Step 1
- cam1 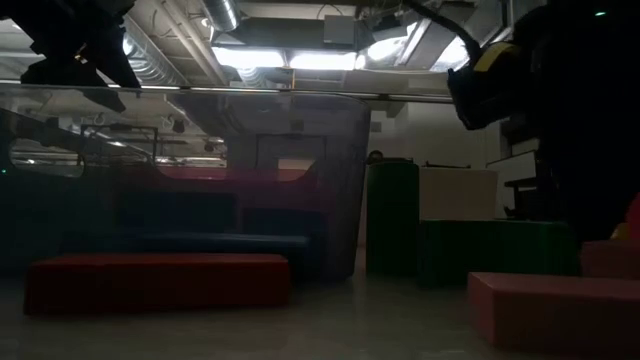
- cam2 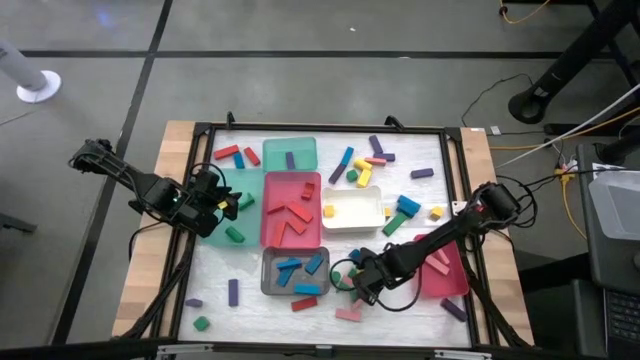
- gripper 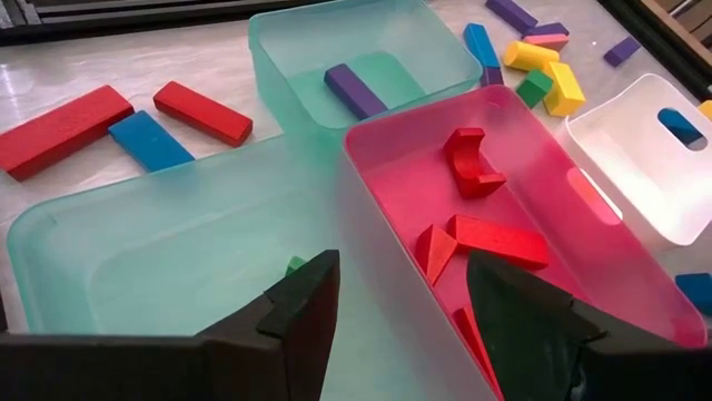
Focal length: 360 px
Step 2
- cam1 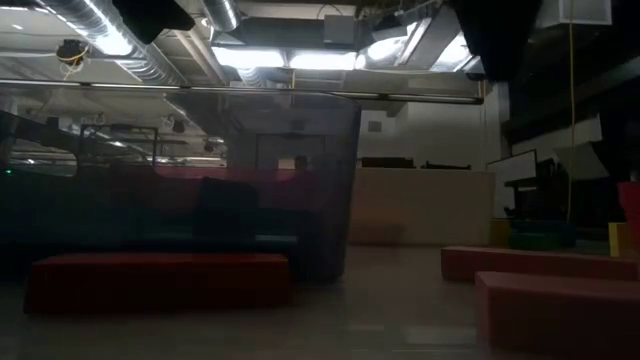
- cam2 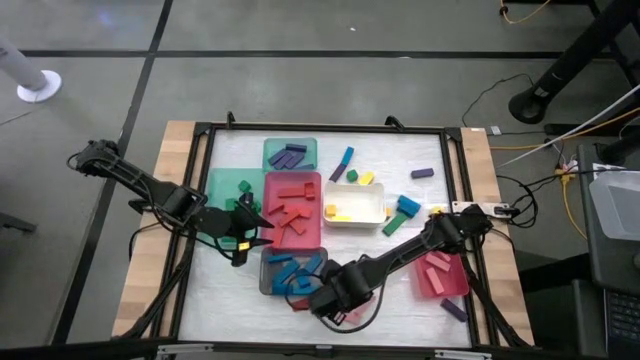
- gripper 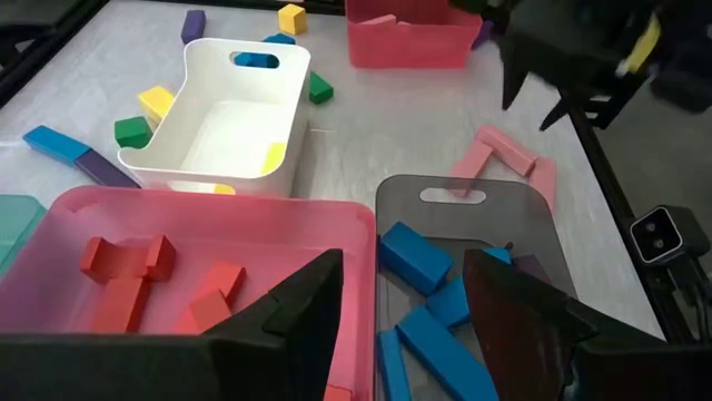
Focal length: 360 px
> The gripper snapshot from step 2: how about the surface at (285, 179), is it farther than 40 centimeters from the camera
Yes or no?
No.
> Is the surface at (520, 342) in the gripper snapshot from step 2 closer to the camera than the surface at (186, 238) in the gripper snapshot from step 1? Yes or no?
Yes.
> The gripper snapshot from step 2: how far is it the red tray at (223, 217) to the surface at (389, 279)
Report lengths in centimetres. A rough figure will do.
16 centimeters.
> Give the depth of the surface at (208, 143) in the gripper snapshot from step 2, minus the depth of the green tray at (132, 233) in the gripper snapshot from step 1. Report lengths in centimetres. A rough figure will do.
17 centimeters.
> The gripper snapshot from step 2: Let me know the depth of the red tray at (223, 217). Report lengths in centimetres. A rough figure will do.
32 centimeters.
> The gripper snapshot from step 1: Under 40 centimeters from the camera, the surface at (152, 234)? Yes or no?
Yes.
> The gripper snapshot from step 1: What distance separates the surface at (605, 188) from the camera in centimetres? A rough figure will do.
30 centimeters.
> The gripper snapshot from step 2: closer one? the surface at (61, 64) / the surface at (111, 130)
The surface at (111, 130).
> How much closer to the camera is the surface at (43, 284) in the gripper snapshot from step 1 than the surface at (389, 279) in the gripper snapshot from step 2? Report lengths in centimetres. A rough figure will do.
14 centimeters.
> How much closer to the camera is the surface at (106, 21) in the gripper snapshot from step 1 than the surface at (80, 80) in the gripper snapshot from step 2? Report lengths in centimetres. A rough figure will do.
15 centimeters.
